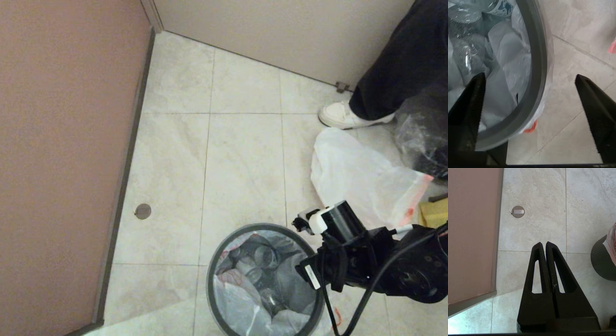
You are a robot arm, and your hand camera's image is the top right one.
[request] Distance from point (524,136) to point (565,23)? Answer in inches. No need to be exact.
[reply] I get 18 in.
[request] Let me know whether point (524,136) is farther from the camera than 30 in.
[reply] Nope.
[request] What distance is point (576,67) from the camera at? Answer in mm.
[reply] About 455 mm.
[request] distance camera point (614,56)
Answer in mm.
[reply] Estimated at 430 mm.
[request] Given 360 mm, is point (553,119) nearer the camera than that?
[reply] Nope.
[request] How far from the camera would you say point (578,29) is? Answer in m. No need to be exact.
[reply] 0.39 m from the camera.
